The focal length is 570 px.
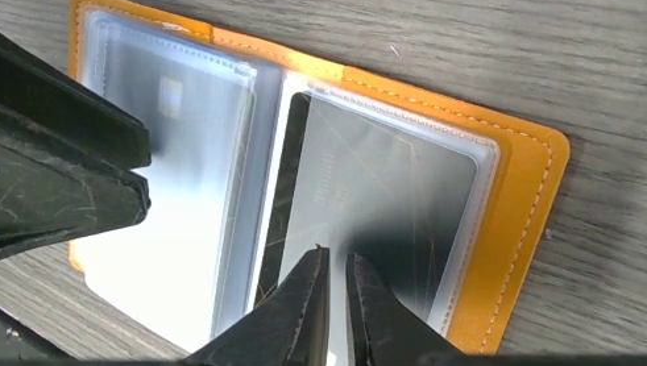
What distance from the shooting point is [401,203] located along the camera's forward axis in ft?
0.47

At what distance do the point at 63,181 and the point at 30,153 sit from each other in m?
0.01

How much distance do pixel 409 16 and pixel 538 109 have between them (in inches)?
1.50

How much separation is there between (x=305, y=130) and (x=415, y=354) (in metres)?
0.09

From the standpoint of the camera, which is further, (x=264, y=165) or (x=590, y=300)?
(x=264, y=165)

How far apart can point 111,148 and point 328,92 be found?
6.5 cm

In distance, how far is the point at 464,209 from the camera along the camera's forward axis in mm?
135

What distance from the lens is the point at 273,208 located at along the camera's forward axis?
0.540 feet

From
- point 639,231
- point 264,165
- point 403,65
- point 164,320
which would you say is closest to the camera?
point 639,231

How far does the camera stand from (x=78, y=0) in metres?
0.20

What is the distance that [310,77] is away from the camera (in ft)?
0.50

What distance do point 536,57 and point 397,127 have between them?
3.6cm

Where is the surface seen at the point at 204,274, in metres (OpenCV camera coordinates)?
(-0.037, 0.029, 0.182)

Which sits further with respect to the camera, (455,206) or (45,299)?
(45,299)

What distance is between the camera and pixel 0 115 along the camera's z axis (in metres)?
0.13

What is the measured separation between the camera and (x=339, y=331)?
0.542 ft

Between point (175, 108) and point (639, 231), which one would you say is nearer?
point (639, 231)

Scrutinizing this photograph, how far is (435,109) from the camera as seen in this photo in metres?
0.14

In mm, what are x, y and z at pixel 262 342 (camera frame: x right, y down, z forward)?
(-9, 25, 87)

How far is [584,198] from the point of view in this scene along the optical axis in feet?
0.41

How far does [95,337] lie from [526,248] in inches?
7.48

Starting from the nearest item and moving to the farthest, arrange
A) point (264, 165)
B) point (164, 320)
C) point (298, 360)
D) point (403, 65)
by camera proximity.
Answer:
1. point (298, 360)
2. point (403, 65)
3. point (264, 165)
4. point (164, 320)

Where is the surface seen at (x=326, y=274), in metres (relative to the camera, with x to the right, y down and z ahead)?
(0.001, 0.023, 0.139)
